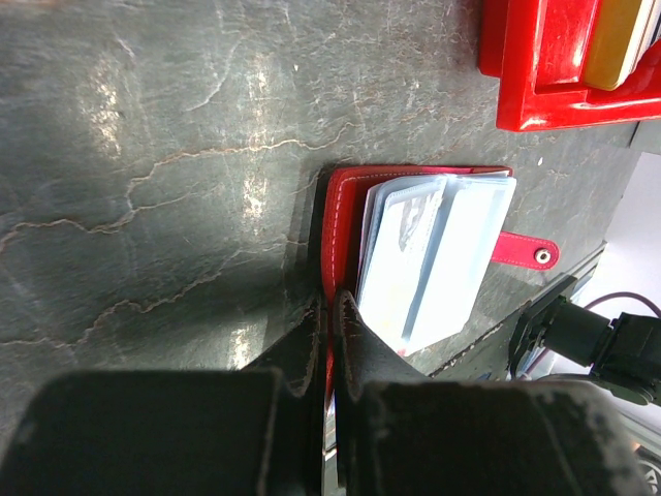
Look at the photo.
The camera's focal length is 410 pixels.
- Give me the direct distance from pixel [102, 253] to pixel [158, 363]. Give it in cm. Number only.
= 4
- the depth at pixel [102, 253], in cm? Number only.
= 9
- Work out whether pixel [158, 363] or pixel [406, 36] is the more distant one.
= pixel [406, 36]
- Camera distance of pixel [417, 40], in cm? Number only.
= 14
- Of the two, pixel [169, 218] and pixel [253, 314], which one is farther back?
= pixel [253, 314]
